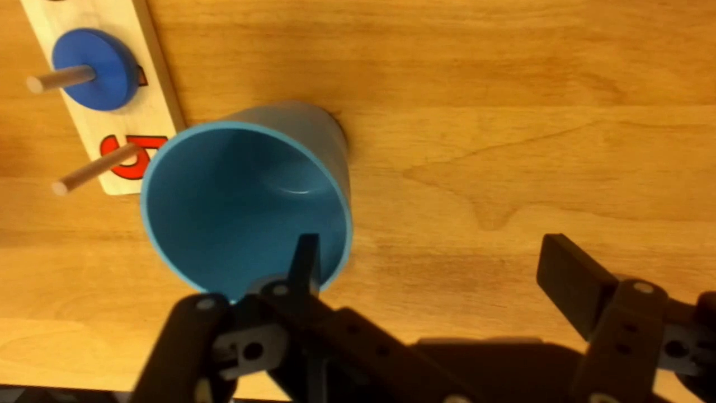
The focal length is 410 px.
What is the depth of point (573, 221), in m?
0.233
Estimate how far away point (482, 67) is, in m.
0.201
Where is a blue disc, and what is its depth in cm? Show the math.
Pixel: (109, 69)
Edges: (72, 98), (117, 39)
Size in the image = √((117 − 72)² + (98 − 39)²) = 74 px
True size ≈ 3.8 cm
Distance = focal length × true size / size in the image = 410 × 3.8 / 74 = 21.1 cm
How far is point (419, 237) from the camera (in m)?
0.247
